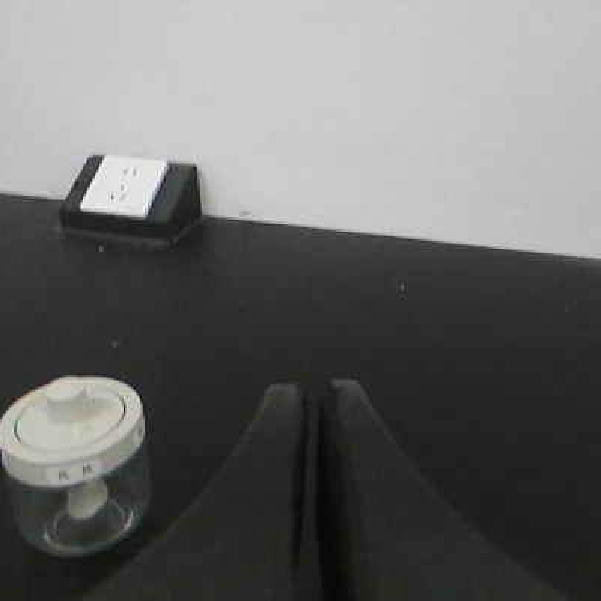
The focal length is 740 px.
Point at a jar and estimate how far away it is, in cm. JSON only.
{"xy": [73, 434], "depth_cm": 41.4}
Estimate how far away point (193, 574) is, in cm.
7.2
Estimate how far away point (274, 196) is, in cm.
89.8
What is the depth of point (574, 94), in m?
0.743
